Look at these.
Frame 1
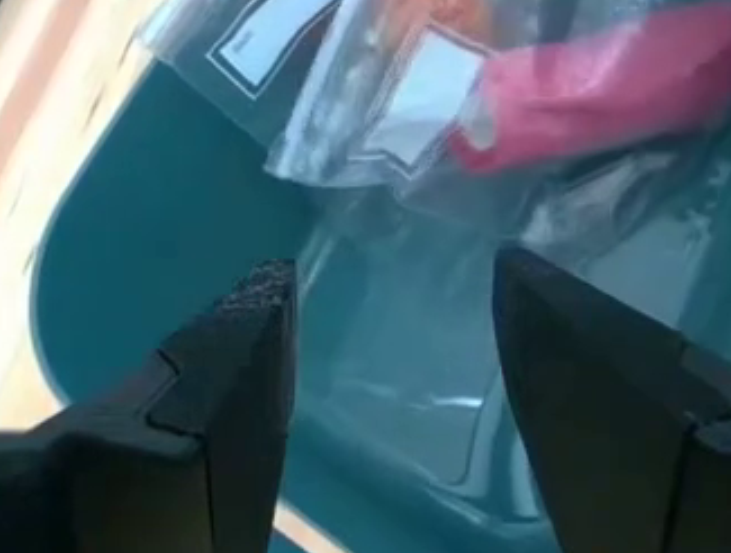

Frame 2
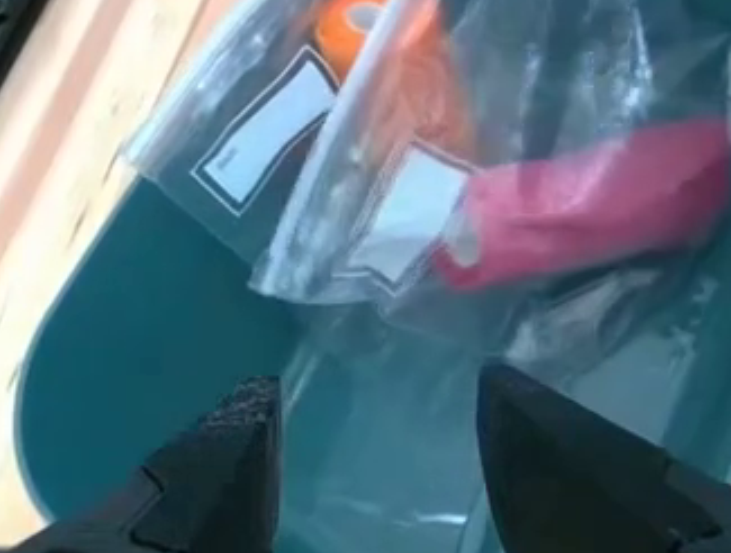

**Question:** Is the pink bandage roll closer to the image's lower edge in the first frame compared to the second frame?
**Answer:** No.

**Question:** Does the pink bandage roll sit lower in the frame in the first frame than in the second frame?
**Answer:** No.

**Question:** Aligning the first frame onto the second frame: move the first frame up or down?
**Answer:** Down.

